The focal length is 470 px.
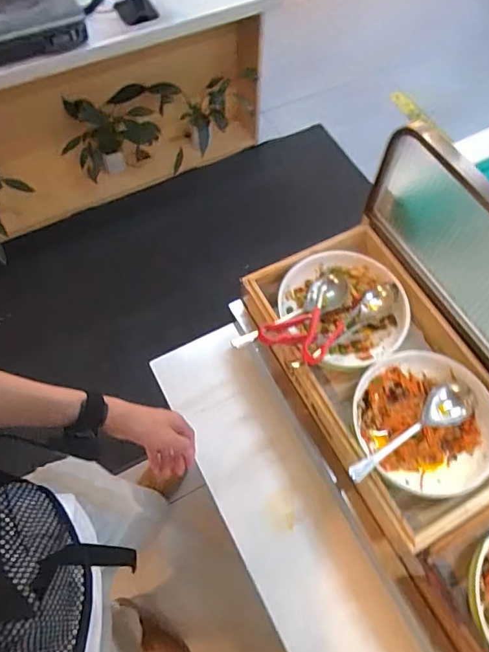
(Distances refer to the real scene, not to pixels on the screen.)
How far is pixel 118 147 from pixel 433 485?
2.123m

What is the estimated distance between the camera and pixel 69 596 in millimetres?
498

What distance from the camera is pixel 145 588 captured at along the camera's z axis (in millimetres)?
1564

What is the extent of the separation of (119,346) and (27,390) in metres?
1.800

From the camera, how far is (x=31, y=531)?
0.501m

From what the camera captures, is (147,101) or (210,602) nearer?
(210,602)

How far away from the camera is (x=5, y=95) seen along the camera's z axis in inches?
80.36

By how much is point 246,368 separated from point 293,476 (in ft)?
0.813

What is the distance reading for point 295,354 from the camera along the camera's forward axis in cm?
84.4

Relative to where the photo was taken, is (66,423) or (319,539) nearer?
(66,423)

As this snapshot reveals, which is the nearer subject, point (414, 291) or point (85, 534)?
point (85, 534)

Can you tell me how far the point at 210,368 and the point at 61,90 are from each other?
1871 mm

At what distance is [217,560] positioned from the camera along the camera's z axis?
155.5 cm

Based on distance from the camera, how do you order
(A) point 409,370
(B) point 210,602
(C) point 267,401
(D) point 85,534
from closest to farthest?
(D) point 85,534
(A) point 409,370
(C) point 267,401
(B) point 210,602

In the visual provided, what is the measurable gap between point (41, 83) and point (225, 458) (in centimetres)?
189.6

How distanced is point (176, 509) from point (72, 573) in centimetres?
120.8

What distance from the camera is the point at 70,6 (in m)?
1.616

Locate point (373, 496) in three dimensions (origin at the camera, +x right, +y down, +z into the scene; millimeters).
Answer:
(205, 272, 736)

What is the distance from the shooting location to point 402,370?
0.868m

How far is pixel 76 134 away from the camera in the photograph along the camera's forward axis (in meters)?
2.178

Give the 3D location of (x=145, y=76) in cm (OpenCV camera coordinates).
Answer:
(-45.3, -114.4, 213.6)

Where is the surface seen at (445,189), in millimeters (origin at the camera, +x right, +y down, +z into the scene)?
(381, -258, 875)

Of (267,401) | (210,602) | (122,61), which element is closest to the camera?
(267,401)
